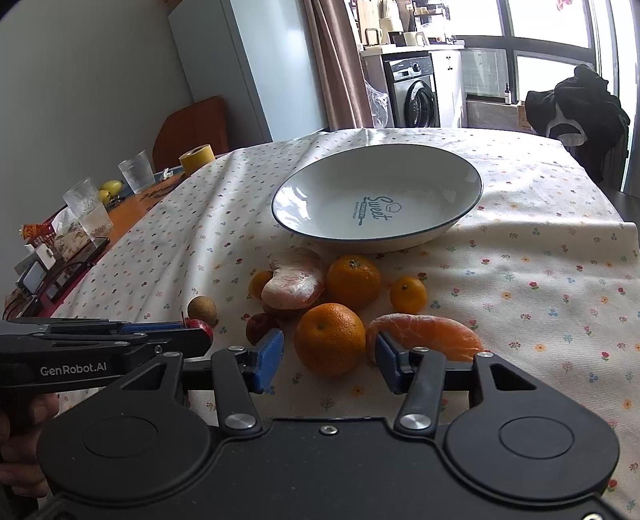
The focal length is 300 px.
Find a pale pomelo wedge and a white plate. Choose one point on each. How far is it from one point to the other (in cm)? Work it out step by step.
Pale pomelo wedge: at (294, 280), depth ≈ 19.7 cm
White plate: at (452, 176), depth ≈ 28.4 cm
Offset across the image ≈ 18.3 cm
Depth offset = 28.4 - 19.7 = 8.7 cm
Total distance = √(offset across the image² + depth offset²) = √(18.3² + 8.7²) = 20.3 cm
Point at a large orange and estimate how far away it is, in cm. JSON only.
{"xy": [330, 338], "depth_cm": 15.9}
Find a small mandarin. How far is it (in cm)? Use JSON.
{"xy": [408, 295], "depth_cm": 18.7}
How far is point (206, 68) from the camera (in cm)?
101.9
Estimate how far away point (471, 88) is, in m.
2.271
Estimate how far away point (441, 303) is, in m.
0.198
